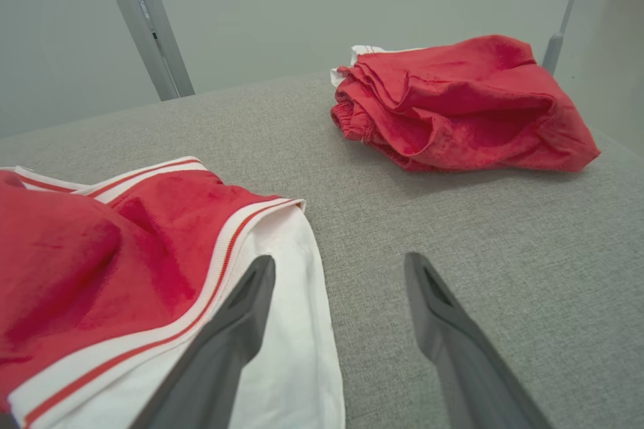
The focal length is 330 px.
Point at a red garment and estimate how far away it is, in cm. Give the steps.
Position in the image: (458, 107)
Endpoints: (337, 102), (572, 103)
Size in pixels = sqrt((572 - 337)^2 + (103 - 102)^2) = 235 px
Physical size: about 15.8 cm
Distance = focal length * physical size / size in pixels = 330 * 15.8 / 235 = 22.2 cm
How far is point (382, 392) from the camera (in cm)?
14.3
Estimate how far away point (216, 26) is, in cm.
60.9
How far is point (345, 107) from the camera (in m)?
0.256
